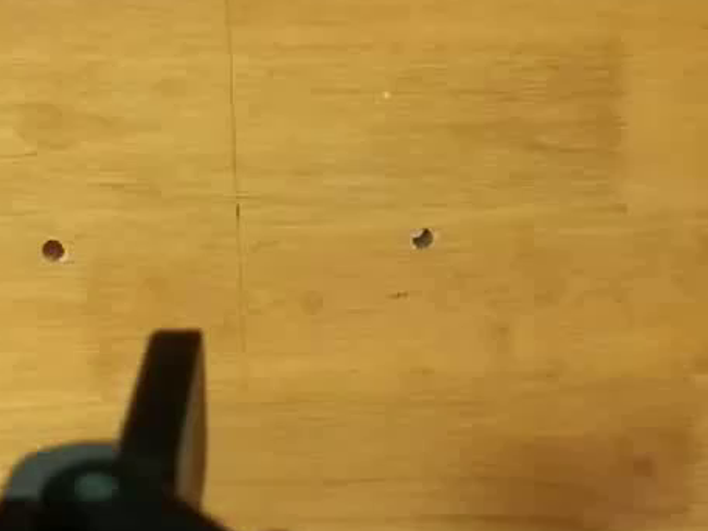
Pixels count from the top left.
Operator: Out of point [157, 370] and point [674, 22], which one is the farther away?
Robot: point [674, 22]
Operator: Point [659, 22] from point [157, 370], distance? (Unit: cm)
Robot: 39.1 centimeters
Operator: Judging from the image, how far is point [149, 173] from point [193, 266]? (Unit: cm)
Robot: 4.5 centimeters
